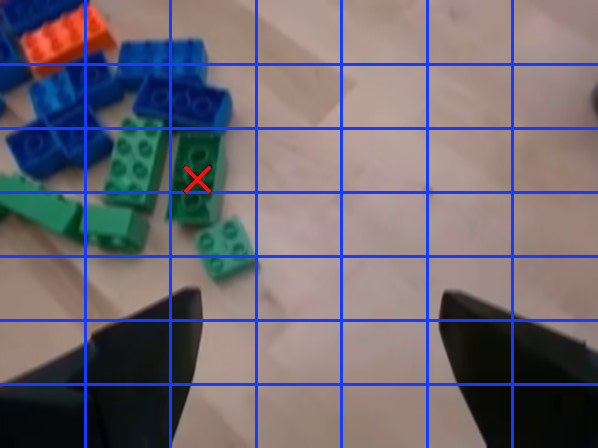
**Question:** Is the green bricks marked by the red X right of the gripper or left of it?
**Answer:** left

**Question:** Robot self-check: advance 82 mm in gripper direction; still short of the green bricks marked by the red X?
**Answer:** Yes

